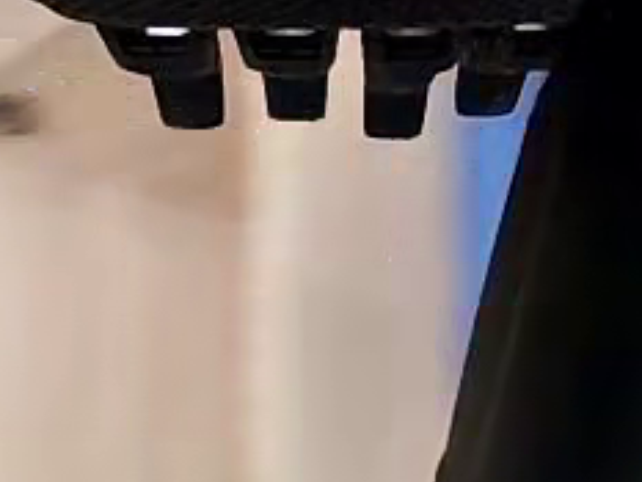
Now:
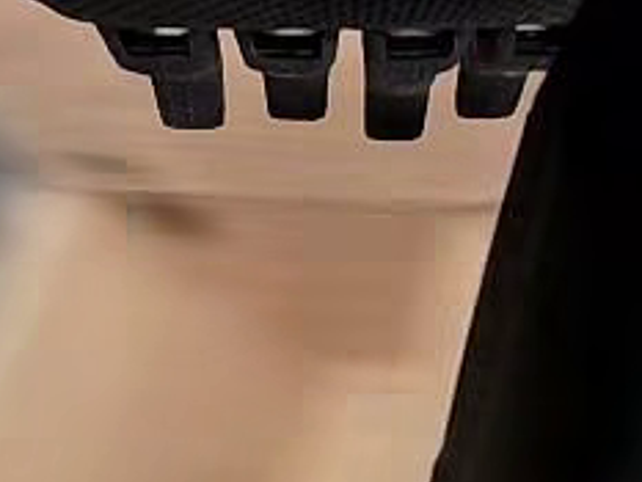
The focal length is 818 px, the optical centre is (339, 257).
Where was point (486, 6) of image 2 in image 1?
on the gripper
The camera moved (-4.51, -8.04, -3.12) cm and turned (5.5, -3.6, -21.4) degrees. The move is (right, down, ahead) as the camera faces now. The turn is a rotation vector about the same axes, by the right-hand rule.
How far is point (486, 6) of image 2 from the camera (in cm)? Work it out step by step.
In image 1: it moves with the camera, so can't triangulate
Estimated depth ≈ 7.4 cm
